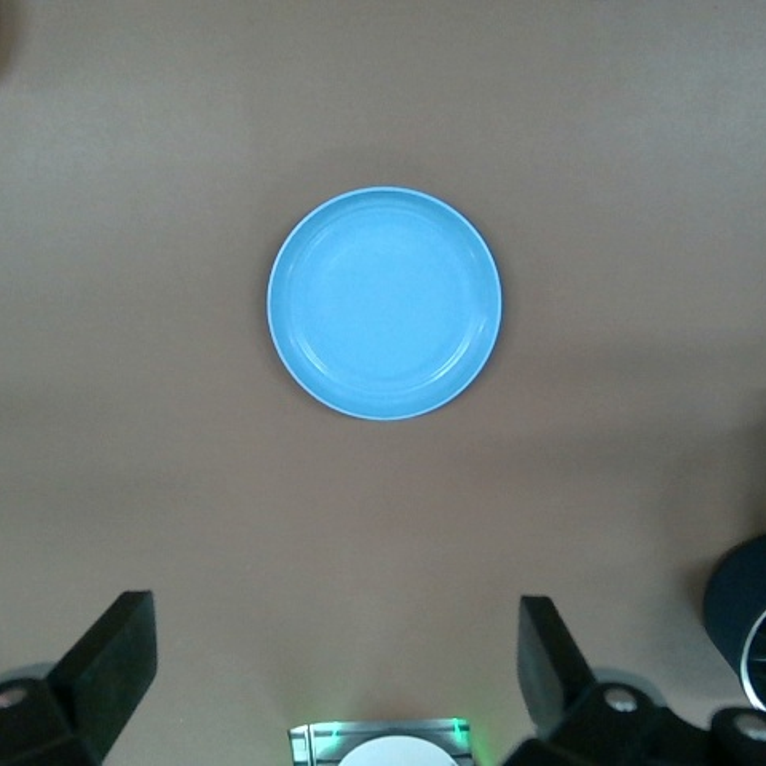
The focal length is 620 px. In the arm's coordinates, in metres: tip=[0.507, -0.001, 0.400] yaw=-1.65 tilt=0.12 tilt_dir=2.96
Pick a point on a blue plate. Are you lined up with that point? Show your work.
Blue plate: pixel (385, 283)
Spot straight below the gripper: (372, 348)
Error right in the image ≈ 0.013 m
Error up in the image ≈ 0.057 m
Image right, in the arm's axes = (cos(yaw), sin(yaw)) = (cos(-1.65), sin(-1.65)) = (-0.079, -0.997)
Image up, in the arm's axes = (-sin(yaw), cos(yaw)) = (0.997, -0.079)
Move = error right × image right + error up × image up = 0.013 × (-0.079, -0.997) + 0.057 × (0.997, -0.079) = (0.056, -0.017) m
Target = tip + move = (0.507, -0.001) + (0.056, -0.017) = (0.563, -0.018) m
Length of the move = √(0.056² + (-0.017)²) = 0.059 m
Lined up (within 0.02 m)? 0.059 ≥ 0.02, so no
